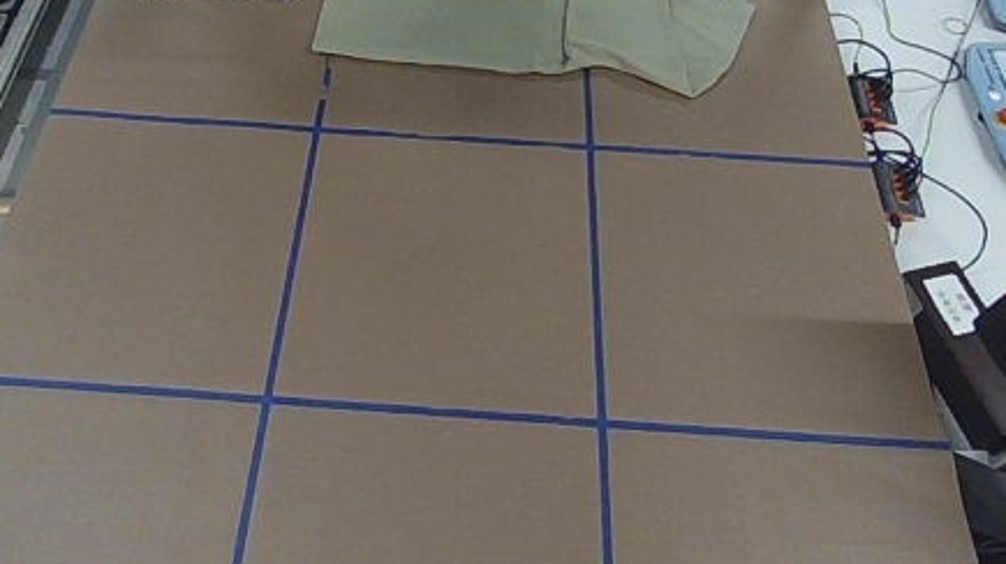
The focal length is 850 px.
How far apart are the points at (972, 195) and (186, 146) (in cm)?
119.3
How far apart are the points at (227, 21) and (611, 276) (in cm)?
72.8
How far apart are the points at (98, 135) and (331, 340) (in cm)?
48.2
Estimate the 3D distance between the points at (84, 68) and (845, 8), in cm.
131.3
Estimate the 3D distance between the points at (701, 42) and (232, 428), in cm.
89.9
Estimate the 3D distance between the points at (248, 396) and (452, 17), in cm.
67.8
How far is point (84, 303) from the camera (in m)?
1.094
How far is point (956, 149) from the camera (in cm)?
136.4
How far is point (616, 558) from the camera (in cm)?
92.3
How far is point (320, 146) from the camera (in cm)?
123.5
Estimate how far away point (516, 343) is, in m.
1.065
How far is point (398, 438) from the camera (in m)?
0.994
